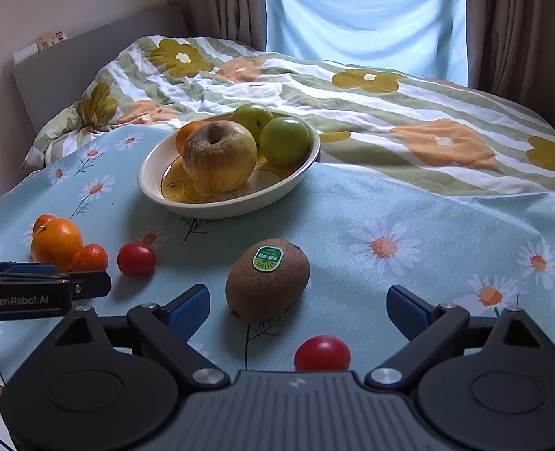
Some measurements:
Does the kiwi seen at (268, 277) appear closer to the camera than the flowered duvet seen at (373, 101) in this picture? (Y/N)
Y
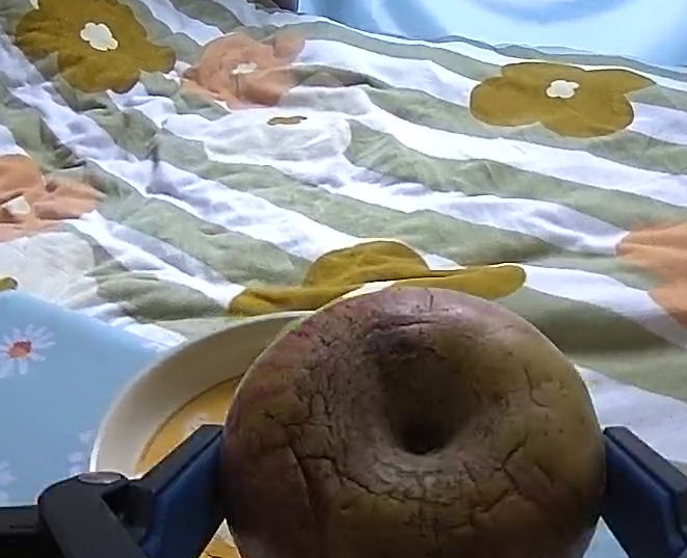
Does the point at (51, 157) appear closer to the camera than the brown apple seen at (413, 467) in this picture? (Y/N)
N
